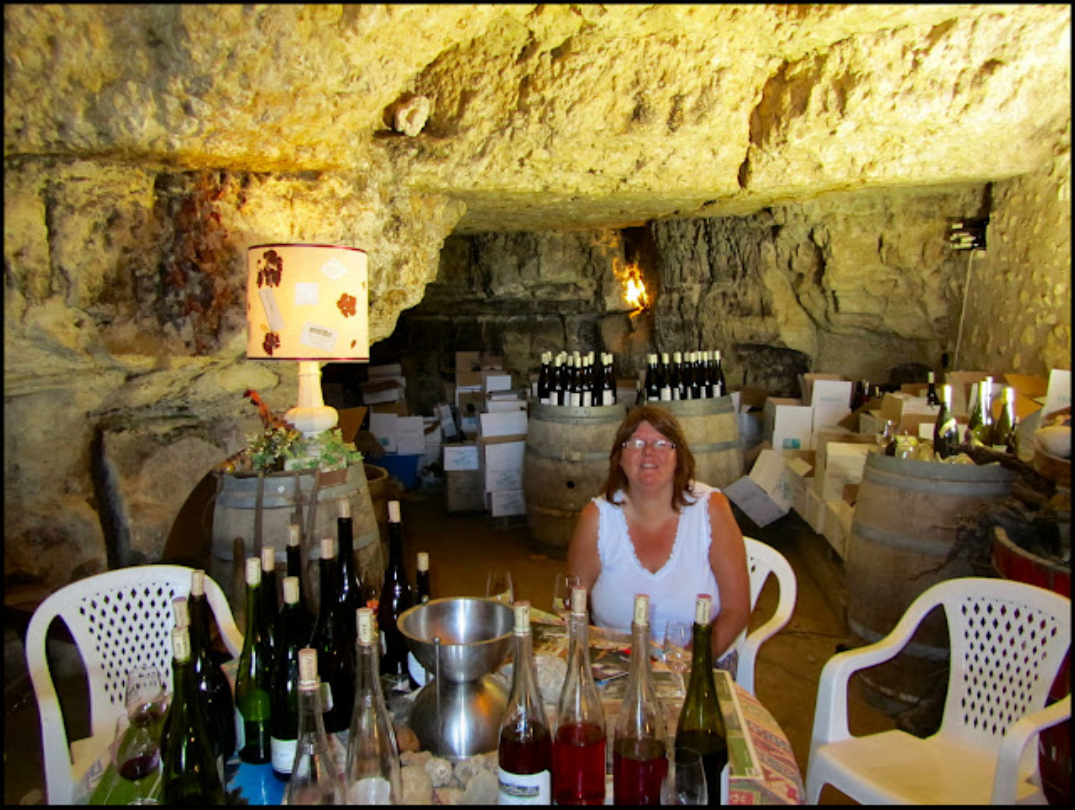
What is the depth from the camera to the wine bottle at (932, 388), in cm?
407.0
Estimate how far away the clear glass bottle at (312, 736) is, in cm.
112.3
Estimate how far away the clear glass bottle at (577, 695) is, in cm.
119.7
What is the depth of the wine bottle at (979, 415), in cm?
310.4
